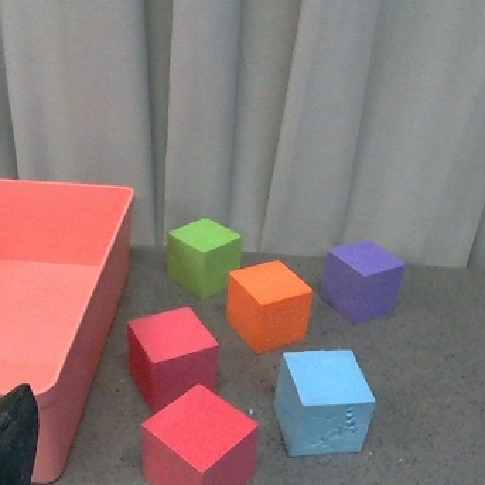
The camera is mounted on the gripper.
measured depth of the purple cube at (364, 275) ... 0.58 m
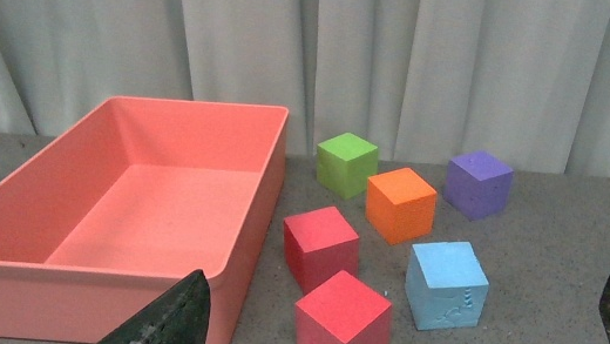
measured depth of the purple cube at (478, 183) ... 0.58 m
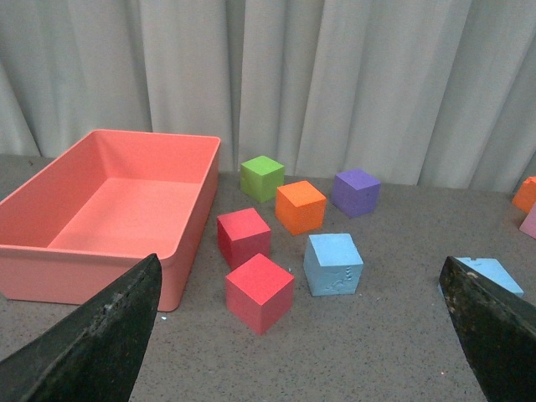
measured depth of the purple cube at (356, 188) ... 0.58 m
